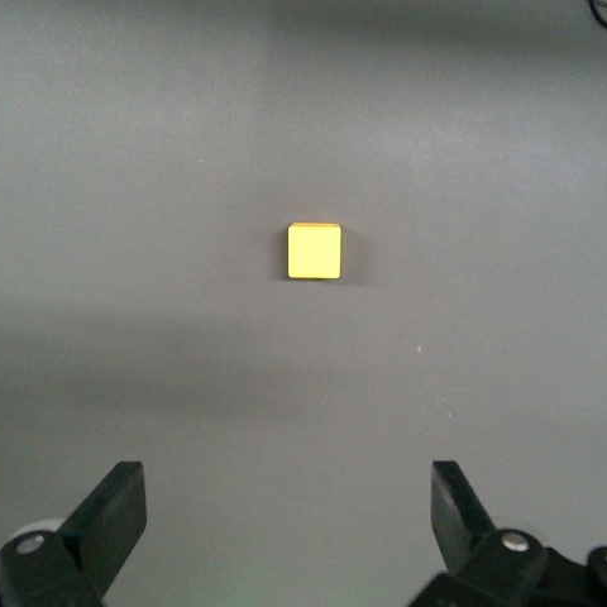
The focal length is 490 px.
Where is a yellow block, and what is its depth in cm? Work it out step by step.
Pixel: (314, 243)
Opposite edges: (314, 223), (314, 277)
Size in pixels = 277 − 223 = 54 px
Actual size ≈ 5.2 cm
Depth = focal length × actual size / size in pixels = 490 × 5.2 / 54 = 47.2 cm
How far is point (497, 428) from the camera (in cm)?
57.0
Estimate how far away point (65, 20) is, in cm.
48.3
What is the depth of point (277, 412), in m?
0.570
